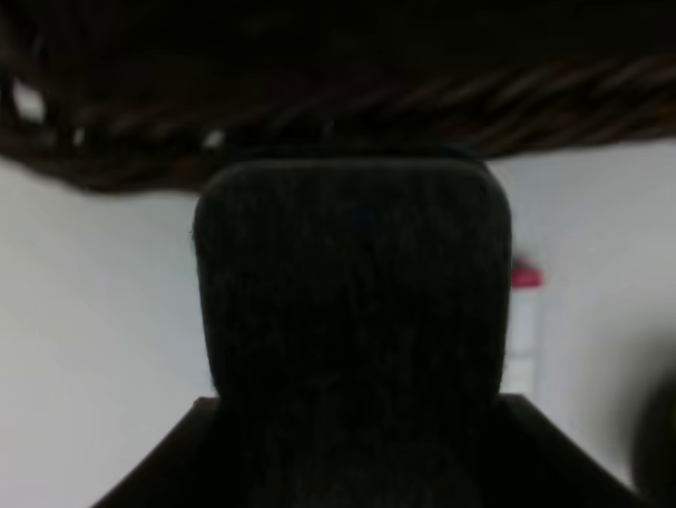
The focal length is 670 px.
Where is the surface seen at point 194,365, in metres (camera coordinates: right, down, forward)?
(-0.047, 0.037, 0.224)

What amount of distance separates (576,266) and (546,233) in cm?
1.8

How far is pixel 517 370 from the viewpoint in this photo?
0.25m

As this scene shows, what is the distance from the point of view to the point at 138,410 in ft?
0.74

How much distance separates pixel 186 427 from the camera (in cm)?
10.6

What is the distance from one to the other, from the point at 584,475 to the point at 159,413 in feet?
0.54

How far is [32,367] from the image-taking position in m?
0.21

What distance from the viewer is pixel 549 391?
25.3 centimetres

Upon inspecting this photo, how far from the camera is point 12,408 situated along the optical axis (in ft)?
0.71

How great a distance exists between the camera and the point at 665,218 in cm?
24.2

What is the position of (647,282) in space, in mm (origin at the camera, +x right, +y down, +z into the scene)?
(113, 10, 248)

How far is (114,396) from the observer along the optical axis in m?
0.22

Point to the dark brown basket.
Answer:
(313, 107)

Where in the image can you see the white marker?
[523,323]

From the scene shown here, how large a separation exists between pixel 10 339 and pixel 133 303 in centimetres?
3.8
